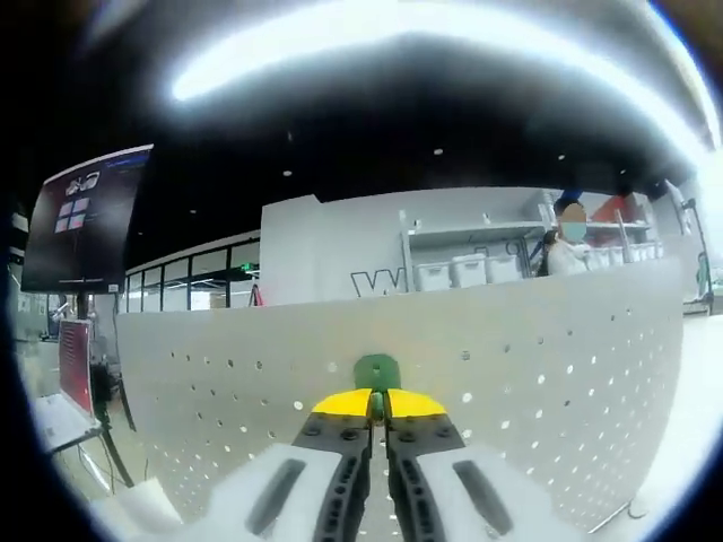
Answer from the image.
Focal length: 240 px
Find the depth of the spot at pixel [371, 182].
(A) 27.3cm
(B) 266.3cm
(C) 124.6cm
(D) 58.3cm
(B)
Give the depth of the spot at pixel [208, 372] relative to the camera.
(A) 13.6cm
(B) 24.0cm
(A)
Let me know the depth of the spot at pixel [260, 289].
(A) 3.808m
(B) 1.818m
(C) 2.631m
(C)
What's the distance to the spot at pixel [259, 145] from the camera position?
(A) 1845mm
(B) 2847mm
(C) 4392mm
(A)
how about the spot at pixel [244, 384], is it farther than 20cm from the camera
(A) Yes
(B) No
(B)
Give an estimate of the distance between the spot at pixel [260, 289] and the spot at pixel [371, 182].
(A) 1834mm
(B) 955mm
(A)
